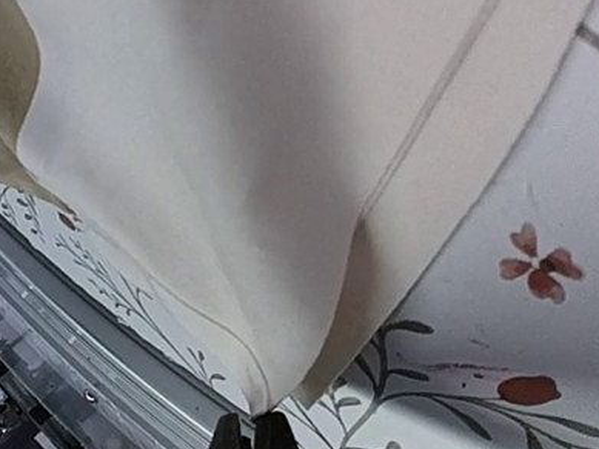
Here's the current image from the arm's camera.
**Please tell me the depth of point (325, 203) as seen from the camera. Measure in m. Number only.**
0.072

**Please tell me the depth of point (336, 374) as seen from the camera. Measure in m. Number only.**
0.099

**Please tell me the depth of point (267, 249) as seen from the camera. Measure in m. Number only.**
0.084

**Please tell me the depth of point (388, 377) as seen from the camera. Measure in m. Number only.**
0.094

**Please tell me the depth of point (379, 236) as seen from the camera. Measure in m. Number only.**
0.072

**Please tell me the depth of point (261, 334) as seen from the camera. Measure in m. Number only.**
0.098

